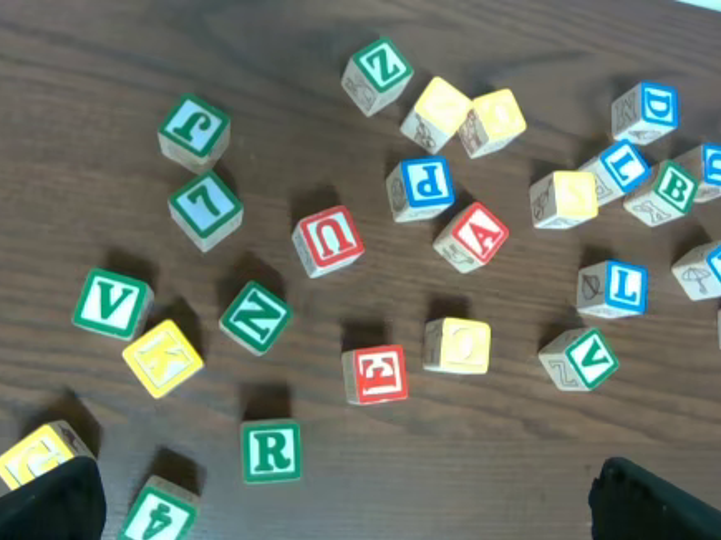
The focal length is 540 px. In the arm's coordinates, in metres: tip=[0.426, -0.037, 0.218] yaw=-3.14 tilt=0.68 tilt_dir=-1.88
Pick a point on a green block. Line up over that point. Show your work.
Green block: pixel (270, 448)
Going straight down, the gripper lands at: (251, 430)
Error right in the picture: about 0.011 m
Error up in the picture: about -0.009 m
Picture right, in the arm's axes = (cos(yaw), sin(yaw)) = (cos(-3.14), sin(-3.14)) = (-1.000, -0.002)
Picture up, in the arm's axes = (-sin(yaw), cos(yaw)) = (0.002, -1.000)
Move = error right * picture right + error up * picture up = 0.011 * (-1.000, -0.002) + (-0.009) * (0.002, -1.000) = (-0.011, 0.009) m
New position = tip + move = (0.426, -0.037) + (-0.011, 0.009) = (0.415, -0.028) m
Distance to move = sqrt((-0.011)^2 + 0.009^2) = 0.014 m
Lined up already (within 0.02 m)? 0.014 < 0.02, so yes
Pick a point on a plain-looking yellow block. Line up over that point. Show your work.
Plain-looking yellow block: pixel (50, 446)
Going straight down, the gripper lands at: (251, 430)
Error right in the picture: about -0.095 m
Error up in the picture: about -0.008 m
Picture right, in the arm's axes = (cos(yaw), sin(yaw)) = (cos(-3.14), sin(-3.14)) = (-1.000, -0.002)
Picture up, in the arm's axes = (-sin(yaw), cos(yaw)) = (0.002, -1.000)
Move = error right * picture right + error up * picture up = -0.095 * (-1.000, -0.002) + (-0.008) * (0.002, -1.000) = (0.095, 0.008) m
New position = tip + move = (0.426, -0.037) + (0.095, 0.008) = (0.521, -0.029) m
Distance to move = sqrt(0.095^2 + 0.008^2) = 0.095 m
Lined up already (within 0.02 m)? 0.095 >= 0.02, so no
